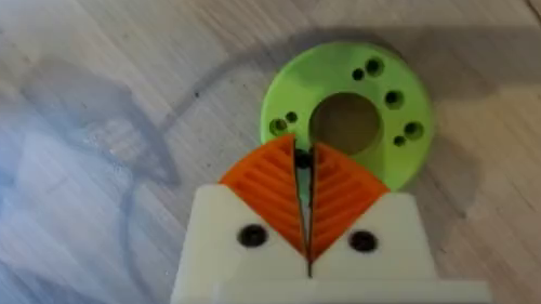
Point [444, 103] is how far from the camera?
The depth is 20.8 centimeters.
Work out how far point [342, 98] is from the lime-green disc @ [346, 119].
I'd say 1.2 centimeters.
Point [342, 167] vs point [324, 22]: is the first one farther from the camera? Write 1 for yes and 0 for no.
0
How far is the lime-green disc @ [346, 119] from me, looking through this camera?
Looks like 21.9 centimeters.
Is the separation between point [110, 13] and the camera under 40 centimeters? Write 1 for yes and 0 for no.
1
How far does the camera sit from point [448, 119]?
The camera is 20.9 centimeters from point [448, 119].
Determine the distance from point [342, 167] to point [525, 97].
Looks like 11.3 centimeters.
